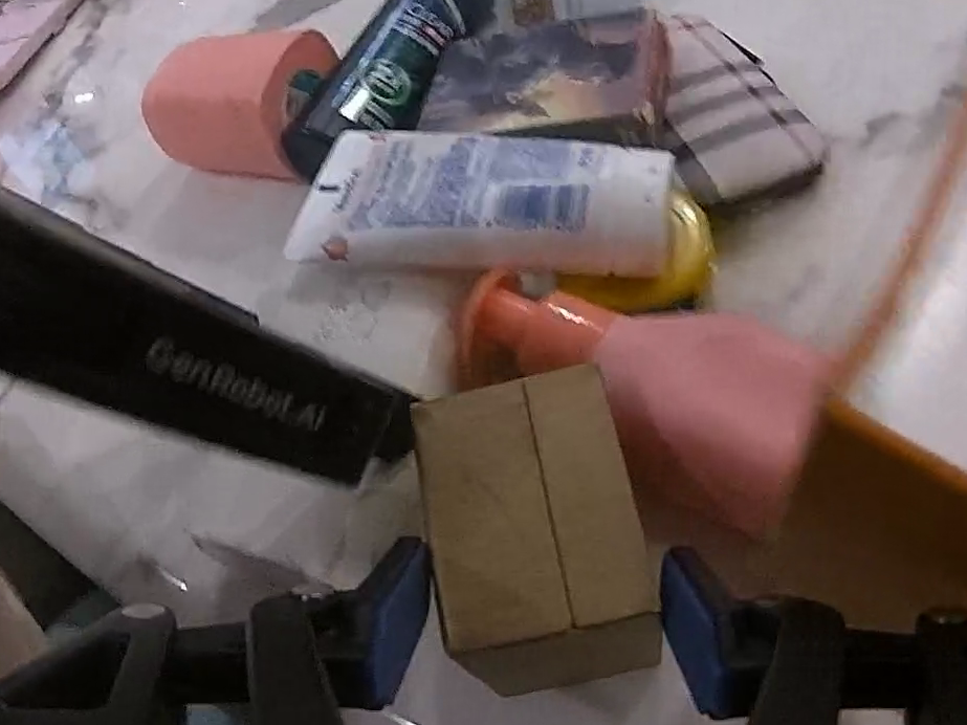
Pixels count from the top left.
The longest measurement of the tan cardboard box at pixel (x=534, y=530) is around 2.3 inches.
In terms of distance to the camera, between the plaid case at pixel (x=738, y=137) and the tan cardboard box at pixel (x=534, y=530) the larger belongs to the plaid case.
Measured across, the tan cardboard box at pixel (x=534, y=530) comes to 1.4 inches.
